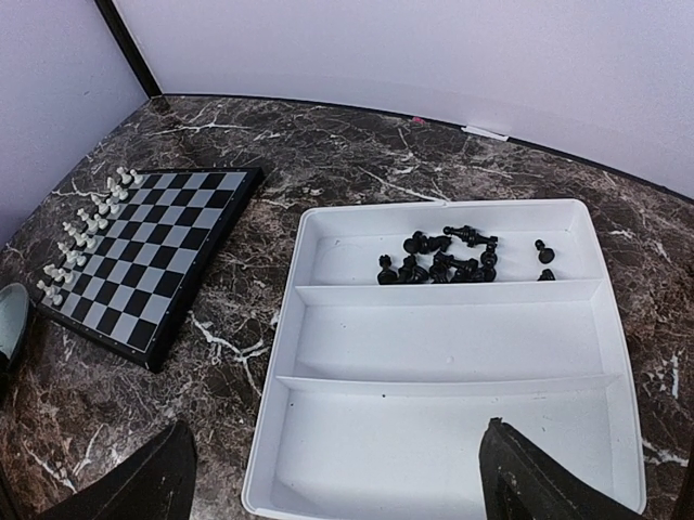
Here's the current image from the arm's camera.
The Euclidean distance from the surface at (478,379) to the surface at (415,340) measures 6 cm.
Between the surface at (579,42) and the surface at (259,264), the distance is 42 cm.
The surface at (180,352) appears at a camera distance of 34 cm.
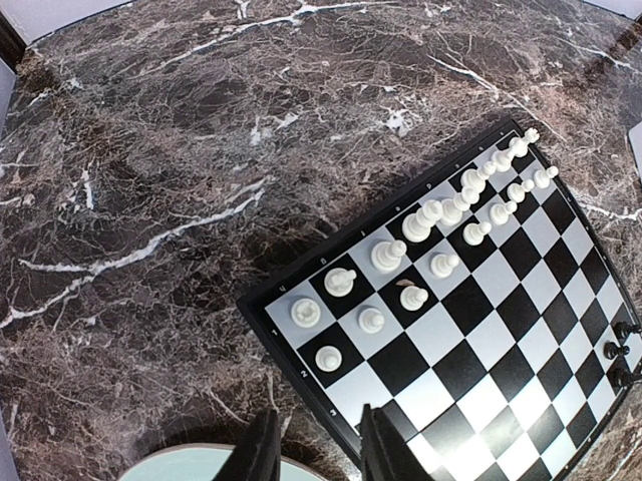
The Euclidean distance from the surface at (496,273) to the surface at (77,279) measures 32 cm.
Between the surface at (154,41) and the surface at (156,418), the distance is 34 cm.
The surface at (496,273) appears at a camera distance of 22 cm.
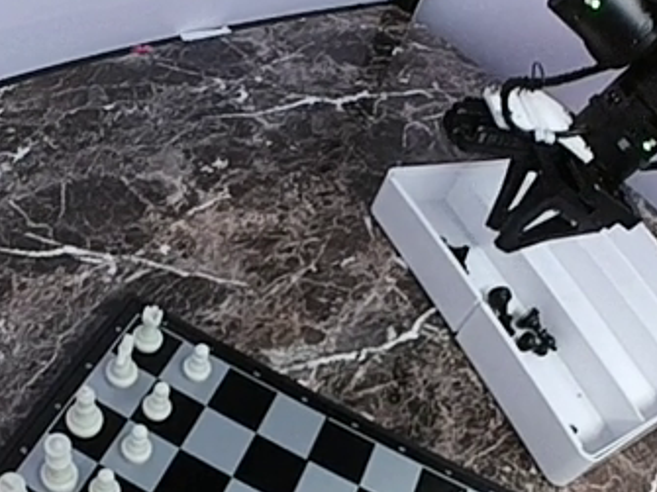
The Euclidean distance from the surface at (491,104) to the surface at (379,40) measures 41 cm.
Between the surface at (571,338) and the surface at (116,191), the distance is 36 cm.
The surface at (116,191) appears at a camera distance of 48 cm.
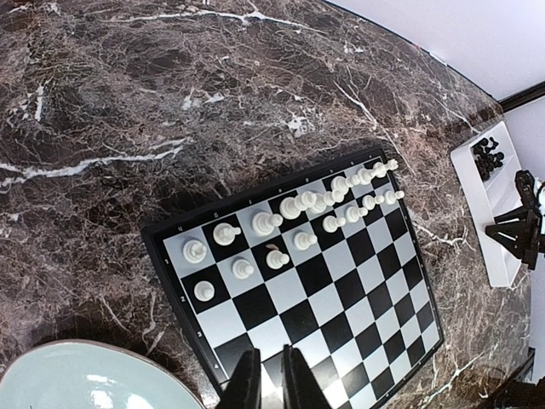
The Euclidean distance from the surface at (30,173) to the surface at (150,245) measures 13 cm.
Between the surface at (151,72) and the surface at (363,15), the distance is 40 cm.
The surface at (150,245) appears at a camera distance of 21 cm.
